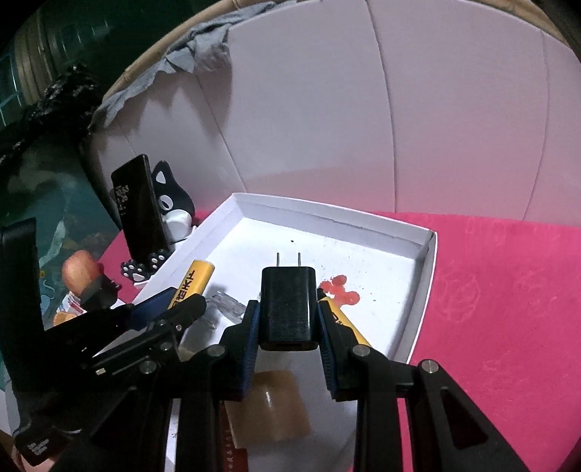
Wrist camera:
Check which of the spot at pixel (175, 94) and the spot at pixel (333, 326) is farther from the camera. spot at pixel (175, 94)
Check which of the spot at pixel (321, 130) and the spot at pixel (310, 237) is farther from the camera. spot at pixel (310, 237)
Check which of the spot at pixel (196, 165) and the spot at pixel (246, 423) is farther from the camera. spot at pixel (196, 165)
